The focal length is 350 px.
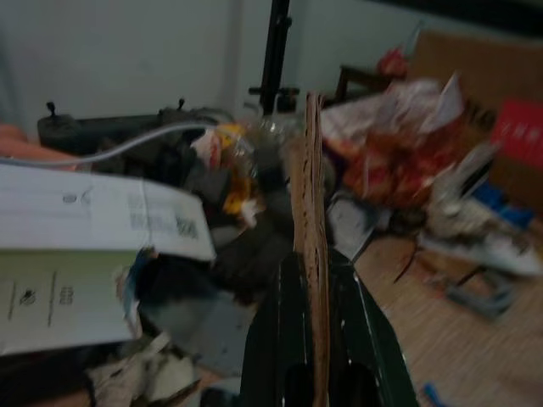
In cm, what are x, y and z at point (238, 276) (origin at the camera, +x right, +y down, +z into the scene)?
(-2.3, 4.6, 21.7)

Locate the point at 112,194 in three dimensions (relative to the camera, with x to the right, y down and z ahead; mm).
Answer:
(-90, -5, 190)

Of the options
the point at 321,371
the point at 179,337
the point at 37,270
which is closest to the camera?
the point at 321,371

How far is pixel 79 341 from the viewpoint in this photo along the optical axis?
0.495 feet

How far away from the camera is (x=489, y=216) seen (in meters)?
0.280

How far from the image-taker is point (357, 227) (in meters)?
0.314

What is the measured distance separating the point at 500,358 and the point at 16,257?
0.297m

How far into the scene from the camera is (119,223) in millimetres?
179

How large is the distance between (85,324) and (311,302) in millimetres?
125

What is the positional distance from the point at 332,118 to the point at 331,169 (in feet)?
0.176

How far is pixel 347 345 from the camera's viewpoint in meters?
0.068

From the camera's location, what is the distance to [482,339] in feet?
0.828

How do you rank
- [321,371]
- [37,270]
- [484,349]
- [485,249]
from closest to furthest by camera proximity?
[321,371]
[37,270]
[484,349]
[485,249]

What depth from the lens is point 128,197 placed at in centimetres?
19.5

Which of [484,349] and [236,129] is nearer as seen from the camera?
[484,349]

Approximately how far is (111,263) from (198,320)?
0.062 m

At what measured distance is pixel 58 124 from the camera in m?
0.382

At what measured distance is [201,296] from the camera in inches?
8.44

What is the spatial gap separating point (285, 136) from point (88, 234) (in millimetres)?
221

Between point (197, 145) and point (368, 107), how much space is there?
6.66 inches

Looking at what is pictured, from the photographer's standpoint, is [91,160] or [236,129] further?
[236,129]

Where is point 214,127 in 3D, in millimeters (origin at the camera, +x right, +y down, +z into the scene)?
(-60, -76, 343)
